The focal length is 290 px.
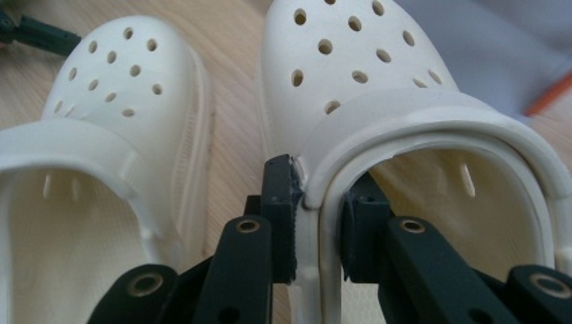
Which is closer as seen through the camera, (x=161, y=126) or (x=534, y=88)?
(x=161, y=126)

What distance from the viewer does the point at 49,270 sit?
165 mm

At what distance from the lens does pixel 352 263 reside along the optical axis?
3.13 inches

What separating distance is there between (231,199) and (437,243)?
0.17 metres

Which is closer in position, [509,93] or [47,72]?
[509,93]

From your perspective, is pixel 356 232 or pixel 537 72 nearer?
pixel 356 232

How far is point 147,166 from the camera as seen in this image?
0.415 feet

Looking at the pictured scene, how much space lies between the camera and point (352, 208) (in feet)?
0.25

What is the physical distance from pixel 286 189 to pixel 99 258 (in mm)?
165

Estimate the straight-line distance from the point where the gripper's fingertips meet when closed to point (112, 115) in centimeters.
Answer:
11.1

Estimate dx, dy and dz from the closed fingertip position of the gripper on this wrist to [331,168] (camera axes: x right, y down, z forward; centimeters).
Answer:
(0.4, -0.5, -3.0)

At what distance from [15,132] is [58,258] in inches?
3.94

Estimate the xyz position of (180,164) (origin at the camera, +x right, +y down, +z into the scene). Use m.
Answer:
(-0.064, 0.001, 0.177)

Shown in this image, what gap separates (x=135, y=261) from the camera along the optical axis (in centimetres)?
19.0

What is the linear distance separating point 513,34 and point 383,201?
0.28m

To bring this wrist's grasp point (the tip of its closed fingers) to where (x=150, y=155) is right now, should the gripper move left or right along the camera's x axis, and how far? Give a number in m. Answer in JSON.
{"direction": "left", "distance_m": 0.076}

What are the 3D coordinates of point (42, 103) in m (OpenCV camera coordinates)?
(-0.212, -0.051, 0.253)

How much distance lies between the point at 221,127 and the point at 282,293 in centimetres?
13.3

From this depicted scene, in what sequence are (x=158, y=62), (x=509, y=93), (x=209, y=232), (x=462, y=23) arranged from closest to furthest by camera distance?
(x=158, y=62) → (x=209, y=232) → (x=509, y=93) → (x=462, y=23)

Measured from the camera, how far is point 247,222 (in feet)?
0.24

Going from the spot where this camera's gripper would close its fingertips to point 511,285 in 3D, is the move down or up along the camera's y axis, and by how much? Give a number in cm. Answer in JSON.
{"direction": "down", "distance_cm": 1.9}

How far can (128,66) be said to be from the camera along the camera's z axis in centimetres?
18.0

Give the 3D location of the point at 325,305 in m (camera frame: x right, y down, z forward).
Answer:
(0.013, 0.045, 0.091)

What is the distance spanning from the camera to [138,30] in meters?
0.19

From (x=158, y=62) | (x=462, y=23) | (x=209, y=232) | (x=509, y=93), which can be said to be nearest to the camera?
(x=158, y=62)

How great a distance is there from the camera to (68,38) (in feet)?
0.81

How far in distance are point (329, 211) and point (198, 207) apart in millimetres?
145
